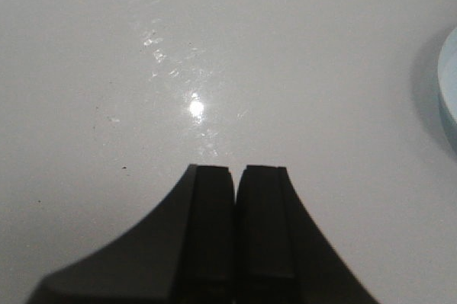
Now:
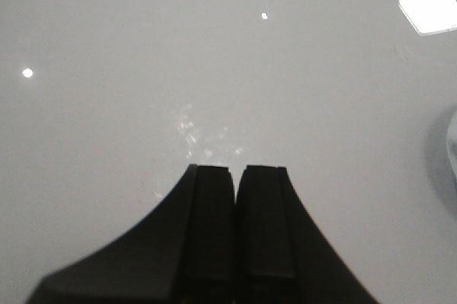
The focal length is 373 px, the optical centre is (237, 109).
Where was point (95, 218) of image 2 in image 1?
[46, 148]
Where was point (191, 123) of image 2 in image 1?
[154, 43]
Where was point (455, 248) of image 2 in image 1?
[436, 179]
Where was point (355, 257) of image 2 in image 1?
[331, 188]
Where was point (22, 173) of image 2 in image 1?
out of view
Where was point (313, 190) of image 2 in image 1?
[289, 117]
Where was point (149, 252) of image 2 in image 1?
on the gripper
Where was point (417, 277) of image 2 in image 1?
[395, 208]
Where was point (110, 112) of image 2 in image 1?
[58, 28]
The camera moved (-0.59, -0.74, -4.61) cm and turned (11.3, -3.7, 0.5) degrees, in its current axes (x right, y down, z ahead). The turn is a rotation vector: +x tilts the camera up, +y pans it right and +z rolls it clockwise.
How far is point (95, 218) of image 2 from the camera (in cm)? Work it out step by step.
Match in image 1: (46, 148)
Lens distortion: small
Corrected for the turn = (46, 148) rotated by (-11.3, 3.7, -0.5) degrees = (69, 224)
Disparity in x = 69 − 95 = -26 px
Pixels from centre = 69 − 237 = -168 px
Depth = (focal length × move right − pixels from centre × move ahead) ÷ disparity = (373 × (-0.59) − (-168) × (-4.61)) ÷ (-26) = (-220.07 − 774.48) ÷ (-26) = -994.55 ÷ (-26) = 38.3 cm
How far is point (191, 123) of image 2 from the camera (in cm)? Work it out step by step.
Match in image 1: (154, 43)
Lens distortion: small
Corrected for the turn = (154, 43) rotated by (-11.3, 3.7, -0.5) degrees = (180, 118)
Disparity in x = 180 − 191 = -11 px
Pixels from centre = 180 − 237 = -57 px
Depth = (focal length × move right − pixels from centre × move ahead) ÷ disparity = (373 × (-0.59) − (-57) × (-4.61)) ÷ (-11) = (-220.07 − 262.77) ÷ (-11) = -482.84 ÷ (-11) = 43.9 cm
